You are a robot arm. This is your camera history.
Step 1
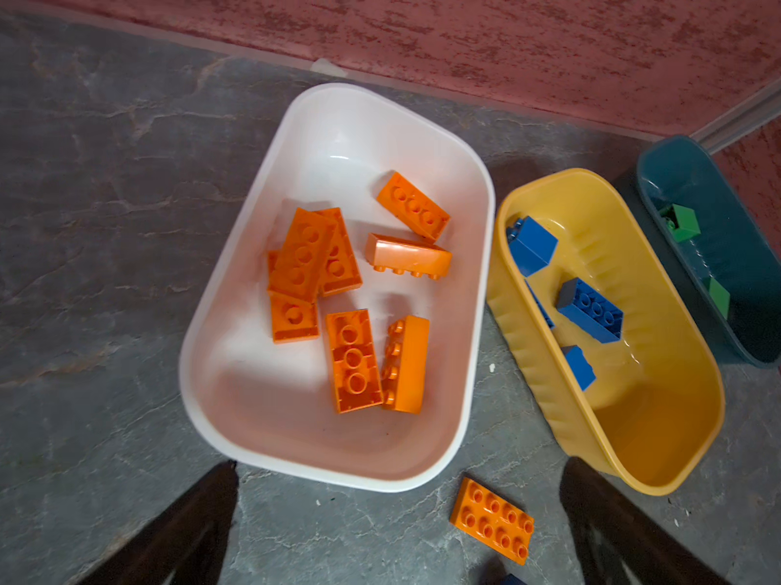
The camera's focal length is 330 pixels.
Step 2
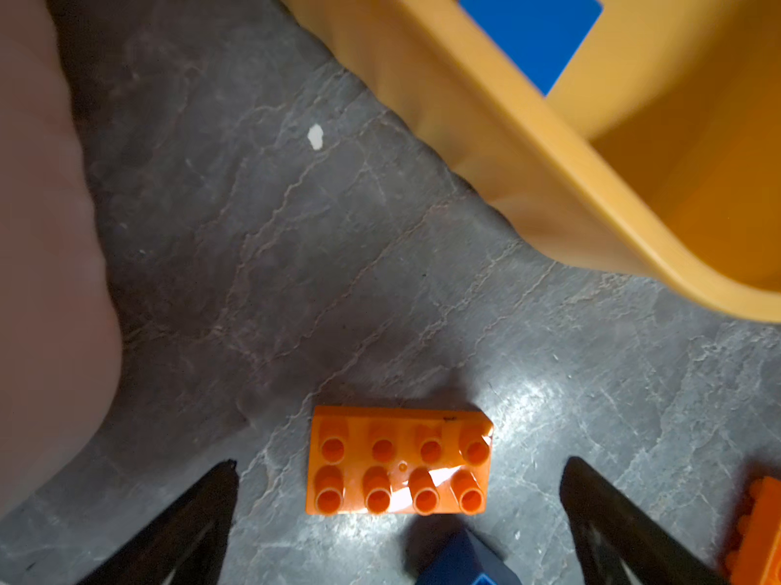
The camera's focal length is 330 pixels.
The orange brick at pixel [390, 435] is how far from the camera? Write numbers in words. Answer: Eleven centimetres.
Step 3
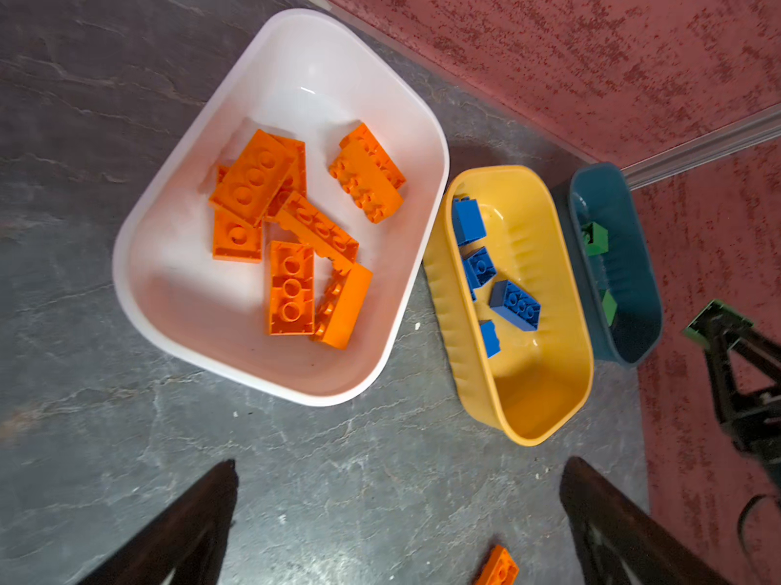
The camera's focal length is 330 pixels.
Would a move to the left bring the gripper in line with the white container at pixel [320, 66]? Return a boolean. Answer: True
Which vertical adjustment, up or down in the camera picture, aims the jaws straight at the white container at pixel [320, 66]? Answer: Up.
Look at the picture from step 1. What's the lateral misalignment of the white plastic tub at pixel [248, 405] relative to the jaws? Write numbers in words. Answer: Left by ten centimetres.
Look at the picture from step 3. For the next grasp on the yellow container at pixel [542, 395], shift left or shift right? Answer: Right.
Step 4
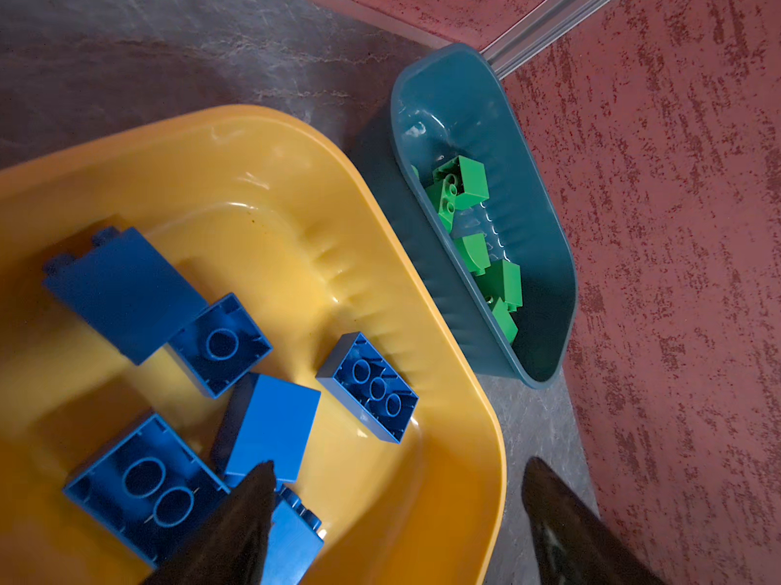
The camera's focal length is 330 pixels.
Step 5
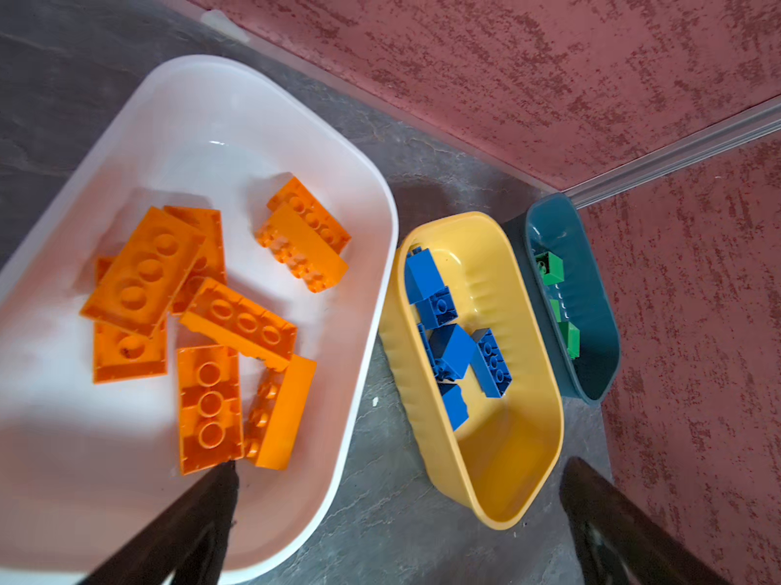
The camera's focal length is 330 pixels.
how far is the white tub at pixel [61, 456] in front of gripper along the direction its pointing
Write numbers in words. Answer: Five centimetres.
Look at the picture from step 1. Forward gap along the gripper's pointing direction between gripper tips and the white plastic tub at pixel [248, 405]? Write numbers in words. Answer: Ten centimetres.
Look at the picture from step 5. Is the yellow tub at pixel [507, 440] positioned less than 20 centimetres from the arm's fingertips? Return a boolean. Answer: False
